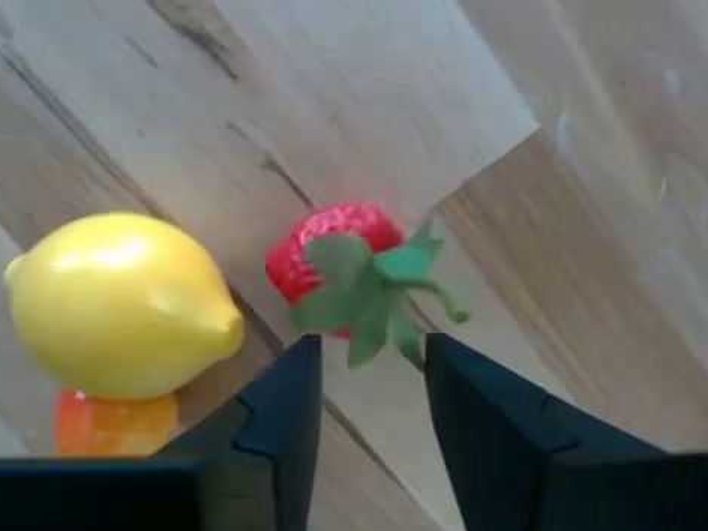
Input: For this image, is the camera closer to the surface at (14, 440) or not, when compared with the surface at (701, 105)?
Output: No.
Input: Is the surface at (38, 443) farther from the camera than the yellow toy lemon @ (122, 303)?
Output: Yes.
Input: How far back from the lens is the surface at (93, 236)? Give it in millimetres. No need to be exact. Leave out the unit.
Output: 106
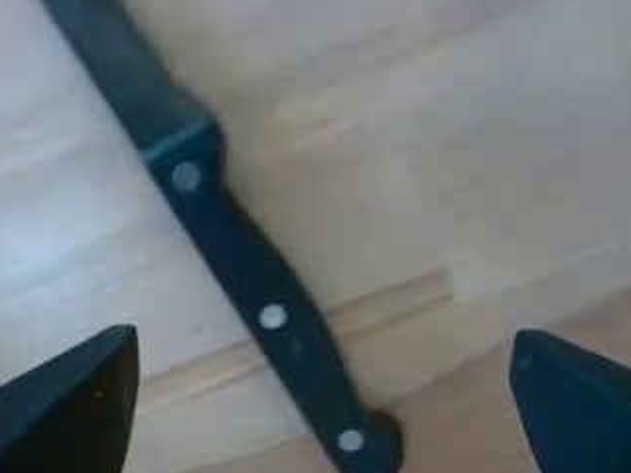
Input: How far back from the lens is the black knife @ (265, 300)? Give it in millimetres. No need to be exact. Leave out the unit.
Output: 159
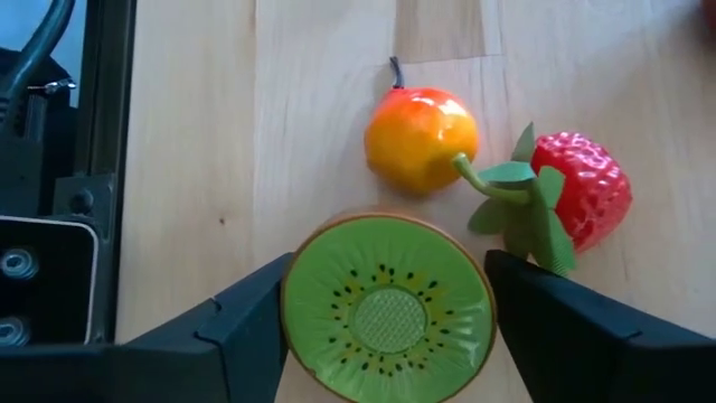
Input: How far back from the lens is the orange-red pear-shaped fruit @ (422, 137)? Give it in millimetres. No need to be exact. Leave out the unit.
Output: 95
